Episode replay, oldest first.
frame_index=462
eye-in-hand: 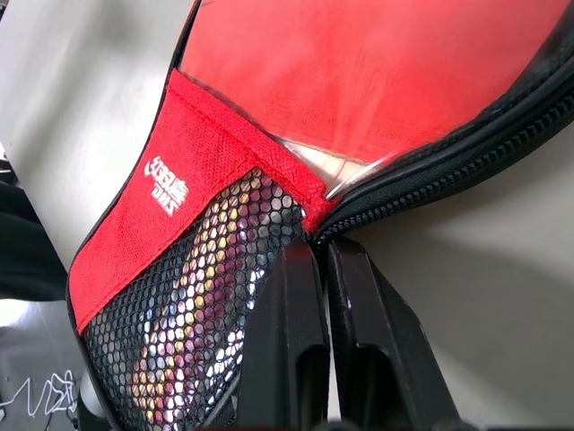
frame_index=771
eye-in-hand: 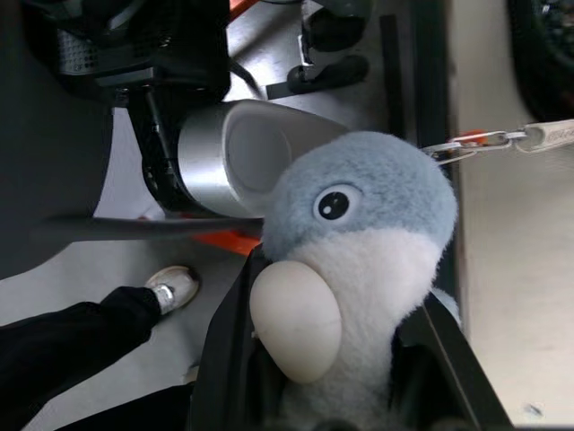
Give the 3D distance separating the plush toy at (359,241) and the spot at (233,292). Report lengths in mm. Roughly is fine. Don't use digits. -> thirty millimetres
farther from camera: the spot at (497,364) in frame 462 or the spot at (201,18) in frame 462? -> the spot at (201,18) in frame 462
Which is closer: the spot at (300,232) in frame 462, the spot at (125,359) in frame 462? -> the spot at (300,232) in frame 462
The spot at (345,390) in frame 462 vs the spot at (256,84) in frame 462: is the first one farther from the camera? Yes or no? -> no
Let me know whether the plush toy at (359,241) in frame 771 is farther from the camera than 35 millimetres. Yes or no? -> yes
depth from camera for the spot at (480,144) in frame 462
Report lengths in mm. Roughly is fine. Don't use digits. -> seventy millimetres
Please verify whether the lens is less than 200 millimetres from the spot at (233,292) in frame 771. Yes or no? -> yes
